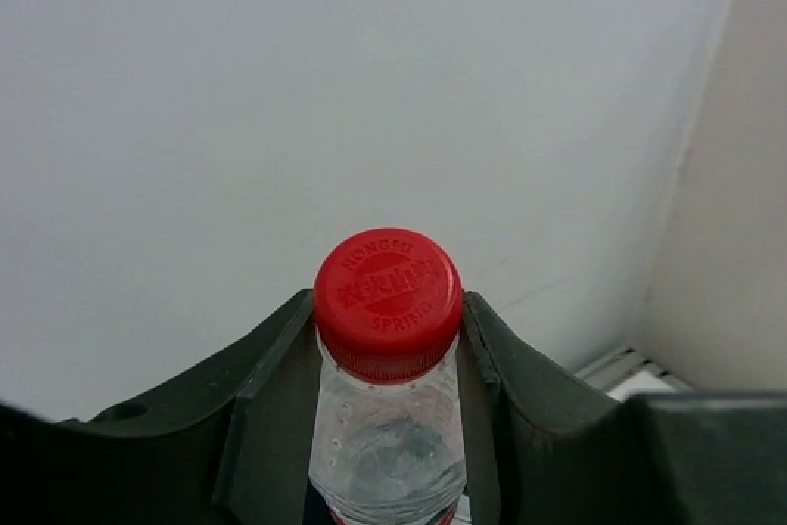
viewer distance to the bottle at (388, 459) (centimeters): 17.8
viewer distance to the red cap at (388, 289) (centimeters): 12.6
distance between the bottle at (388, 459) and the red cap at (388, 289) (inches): 3.0
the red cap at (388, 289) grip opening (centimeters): 3.2
